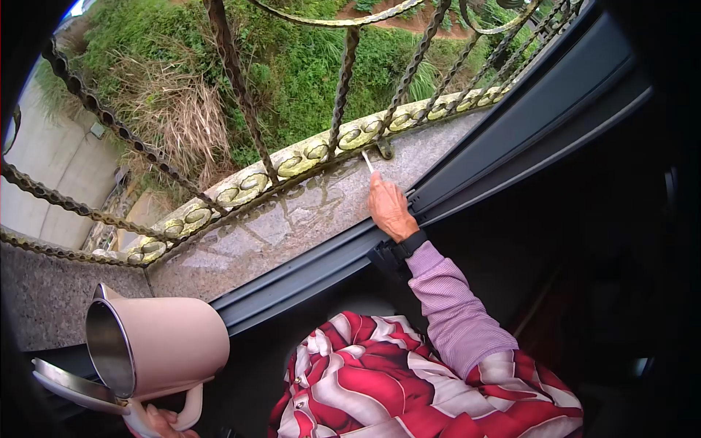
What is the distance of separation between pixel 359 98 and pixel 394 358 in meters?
4.250

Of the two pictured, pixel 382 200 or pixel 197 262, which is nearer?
pixel 382 200

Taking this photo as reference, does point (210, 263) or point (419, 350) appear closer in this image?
point (419, 350)

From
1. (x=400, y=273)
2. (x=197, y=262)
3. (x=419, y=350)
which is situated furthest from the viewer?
(x=197, y=262)

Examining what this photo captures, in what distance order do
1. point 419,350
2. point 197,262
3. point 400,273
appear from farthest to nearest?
point 197,262, point 400,273, point 419,350

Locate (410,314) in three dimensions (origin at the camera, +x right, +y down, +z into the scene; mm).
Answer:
(154, 193, 435)

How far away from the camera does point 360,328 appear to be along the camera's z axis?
0.356 m

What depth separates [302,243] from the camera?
0.429m

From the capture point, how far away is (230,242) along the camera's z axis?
41.5cm

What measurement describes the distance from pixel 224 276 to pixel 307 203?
0.744 ft

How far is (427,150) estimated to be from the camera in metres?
0.512

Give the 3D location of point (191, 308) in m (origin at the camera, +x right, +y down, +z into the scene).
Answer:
(-0.259, 0.147, 0.314)

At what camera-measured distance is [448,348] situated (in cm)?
23.8

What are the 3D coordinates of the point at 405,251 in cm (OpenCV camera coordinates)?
(10.0, 4.0, 32.4)

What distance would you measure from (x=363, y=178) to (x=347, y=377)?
1.249ft

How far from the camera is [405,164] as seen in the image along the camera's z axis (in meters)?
0.495

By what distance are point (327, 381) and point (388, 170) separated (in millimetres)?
426

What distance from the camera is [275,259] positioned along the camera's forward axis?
0.416m

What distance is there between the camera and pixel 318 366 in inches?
11.00

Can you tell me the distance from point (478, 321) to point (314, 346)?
264 millimetres

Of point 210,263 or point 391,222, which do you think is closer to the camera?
point 391,222

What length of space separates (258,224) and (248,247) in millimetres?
50

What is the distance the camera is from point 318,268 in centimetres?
39.3
